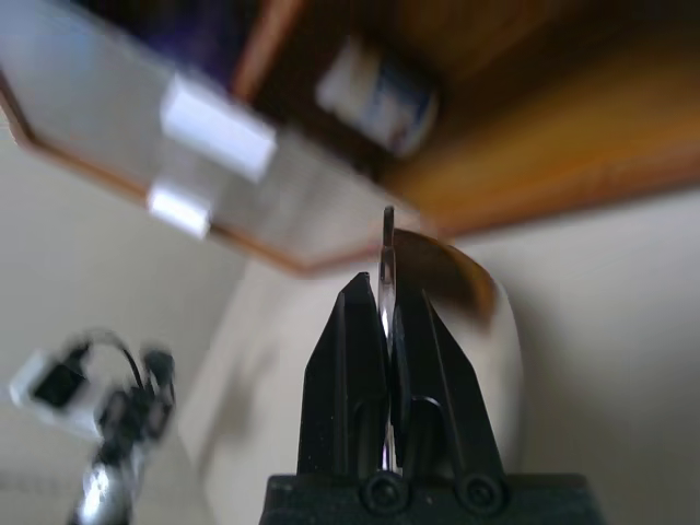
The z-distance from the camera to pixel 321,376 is 7.5 cm.
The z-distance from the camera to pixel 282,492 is 5.6 cm.
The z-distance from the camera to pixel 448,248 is 14.8 cm.
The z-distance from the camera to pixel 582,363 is 16.0 cm.
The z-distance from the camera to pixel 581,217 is 19.5 cm.
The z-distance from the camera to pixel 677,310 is 14.0 cm.
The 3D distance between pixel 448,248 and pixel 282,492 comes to 10.8 cm.
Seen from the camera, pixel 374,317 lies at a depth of 8.5 cm.
